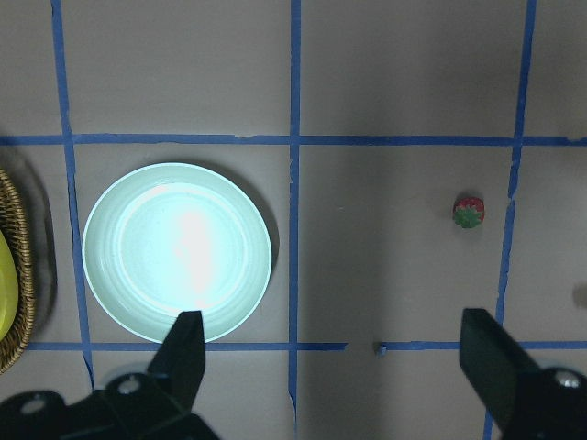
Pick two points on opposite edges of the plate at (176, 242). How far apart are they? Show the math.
Real size ≈ 19.7 cm
Edges: (83, 252), (271, 252)
Apparent size = 271 - 83 = 188 px
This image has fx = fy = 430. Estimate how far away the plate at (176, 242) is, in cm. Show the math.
Depth = focal length × real size / apparent size = 430 × 19.7 / 188 = 45.1 cm
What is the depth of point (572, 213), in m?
0.475
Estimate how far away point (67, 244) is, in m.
0.470
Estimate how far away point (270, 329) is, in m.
0.493
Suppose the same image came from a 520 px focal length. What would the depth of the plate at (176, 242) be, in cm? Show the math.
Depth = focal length × real size / apparent size = 520 × 19.7 / 188 = 54.5 cm
